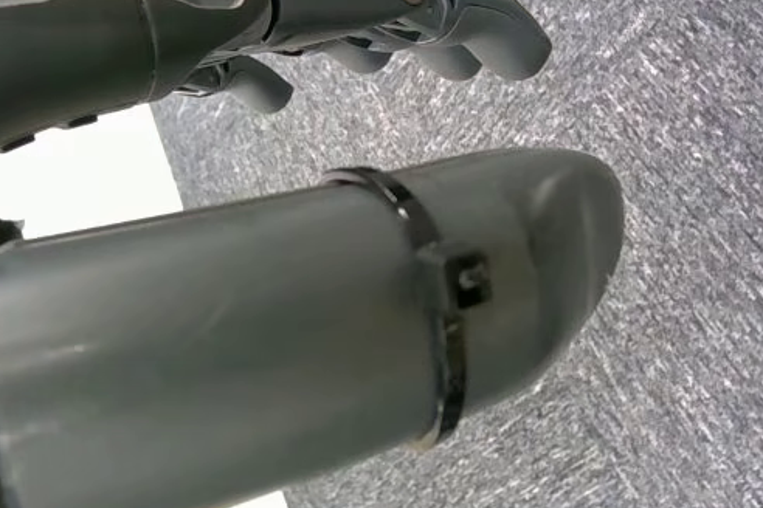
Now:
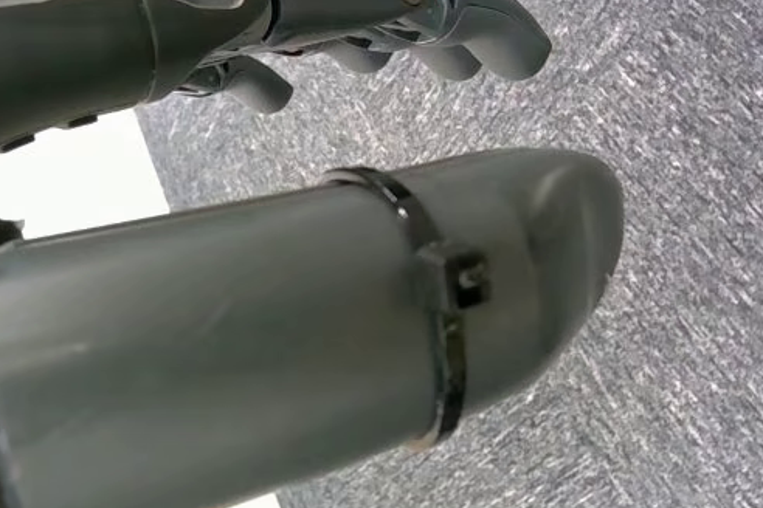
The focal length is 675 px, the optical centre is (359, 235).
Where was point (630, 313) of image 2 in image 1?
[643, 306]
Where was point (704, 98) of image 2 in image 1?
[729, 88]
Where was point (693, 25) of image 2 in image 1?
[721, 13]
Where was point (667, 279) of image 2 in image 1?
[683, 272]
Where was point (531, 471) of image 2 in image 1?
[536, 462]
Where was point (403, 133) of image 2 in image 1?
[417, 117]
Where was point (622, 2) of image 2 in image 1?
out of view
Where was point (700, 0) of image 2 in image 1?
out of view
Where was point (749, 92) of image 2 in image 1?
out of view
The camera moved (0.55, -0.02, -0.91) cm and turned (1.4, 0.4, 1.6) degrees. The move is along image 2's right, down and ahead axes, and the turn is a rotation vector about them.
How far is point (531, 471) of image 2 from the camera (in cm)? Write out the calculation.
Same point in image 1: (536, 462)
Lens distortion: small
With the camera's turn undone = (536, 462) rotated by (-1.4, -0.4, -1.6) degrees = (539, 475)
Shift in x = 539 - 531 = 8 px, too small to triangulate
Depth by eye ~ 63.8 cm
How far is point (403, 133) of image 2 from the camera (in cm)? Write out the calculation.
Same point in image 1: (417, 117)
Lens distortion: small
With the camera's turn undone = (417, 117) rotated by (-1.4, -0.4, -1.6) degrees = (409, 132)
Shift in x = 409 - 403 = 6 px, too small to triangulate
Depth by eye ~ 75.3 cm
